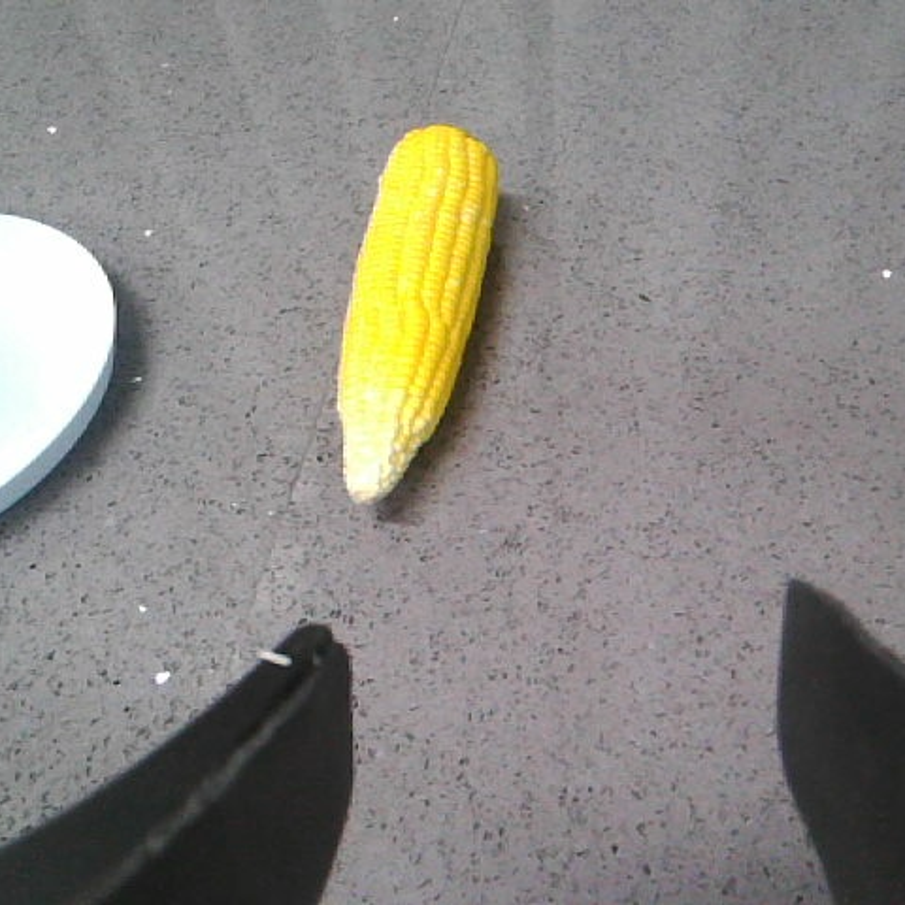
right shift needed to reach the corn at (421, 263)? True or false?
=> false
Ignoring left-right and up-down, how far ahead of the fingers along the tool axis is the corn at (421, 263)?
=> Close to 10.0 inches.
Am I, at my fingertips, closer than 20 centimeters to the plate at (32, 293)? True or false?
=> false
